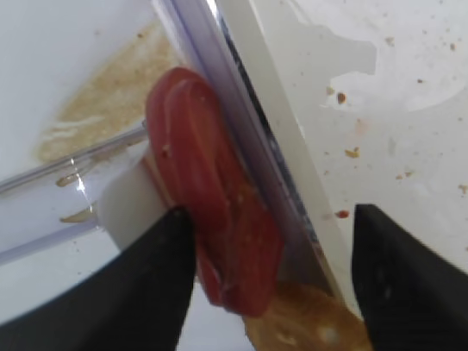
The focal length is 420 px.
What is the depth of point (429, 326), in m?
0.069
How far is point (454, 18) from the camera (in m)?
0.155
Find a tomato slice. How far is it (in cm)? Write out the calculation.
Location: (239, 240)
Opposite edges: (168, 71), (261, 313)
Size in the image = √((261 - 168)² + (313 - 71)²) = 259 px
Physical size ≈ 8.3 cm
Distance from the camera = focal length · physical size / size in the image = 420 · 8.3 / 259 = 13.5 cm
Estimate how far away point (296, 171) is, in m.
0.178
